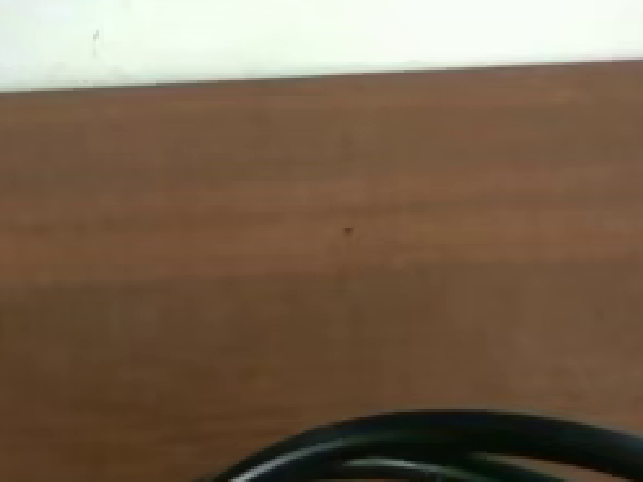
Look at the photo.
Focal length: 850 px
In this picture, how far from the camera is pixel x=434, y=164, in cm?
48.8 cm
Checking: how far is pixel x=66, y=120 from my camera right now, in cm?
47.9 cm
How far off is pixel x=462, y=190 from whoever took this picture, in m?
0.478 m
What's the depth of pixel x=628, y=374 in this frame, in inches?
16.4 in
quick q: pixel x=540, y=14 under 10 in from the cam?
No
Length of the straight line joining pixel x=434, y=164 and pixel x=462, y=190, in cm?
2.2 cm
